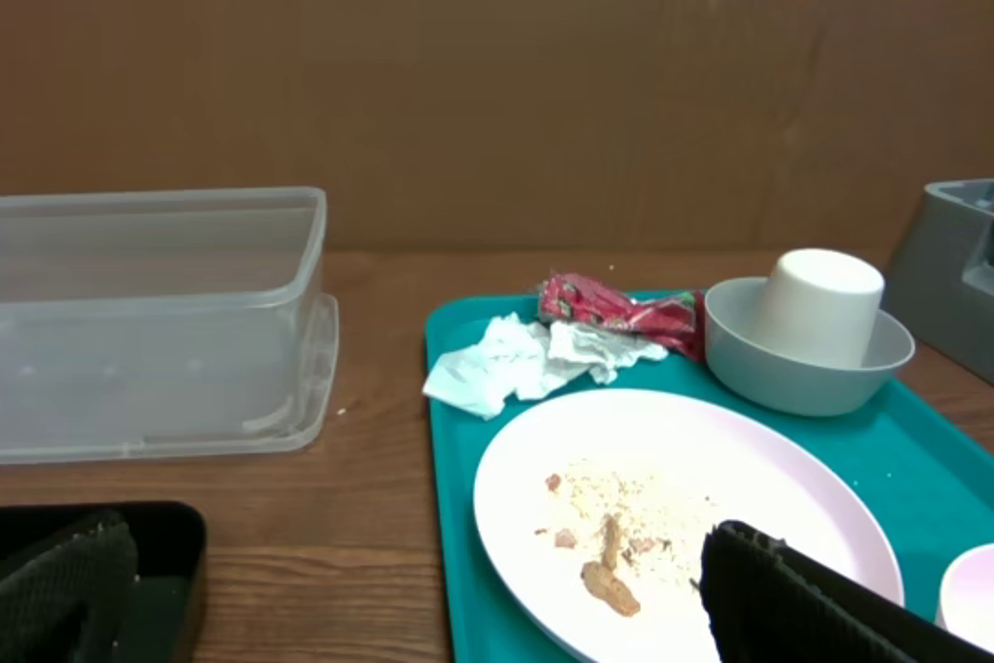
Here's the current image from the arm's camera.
**Question:** how far is the teal tray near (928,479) away from the gripper tips
Measure in centimeters. Leave out the unit.
**Answer:** 37.0

**Question:** What's the camera's distance to the large round pinkish-white plate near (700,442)? Measure in centimeters. Leave out the unit.
**Answer:** 33.5

**Question:** Relative to the gripper, how far over to the left or right is the napkin near (527,358)? Measure in centimeters. Leave out the unit. Count left as positive.
**Answer:** -7.1

**Question:** Suppose you drive the end effector forward by 20 cm. Would you still come up short of the napkin near (527,358)? (yes/no)
**Answer:** yes

**Question:** What lateral offset separates the large round pinkish-white plate from the gripper's fingertips? Measure in centimeters. Leave out the unit. Positive means left.
**Answer:** -15.7

